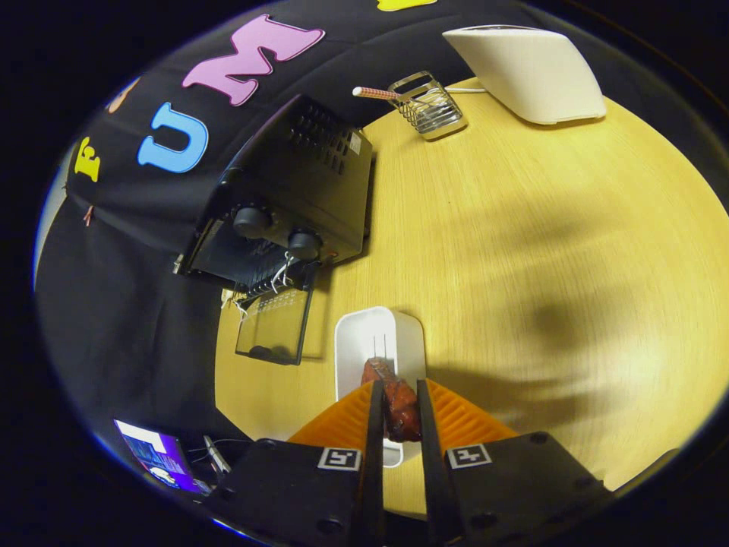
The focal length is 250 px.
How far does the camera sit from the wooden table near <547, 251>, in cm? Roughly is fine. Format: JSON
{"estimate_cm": 17}

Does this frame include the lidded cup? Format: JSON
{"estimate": false}

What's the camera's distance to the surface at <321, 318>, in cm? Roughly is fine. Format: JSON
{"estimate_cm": 33}

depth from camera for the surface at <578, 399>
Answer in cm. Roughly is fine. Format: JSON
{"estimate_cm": 11}

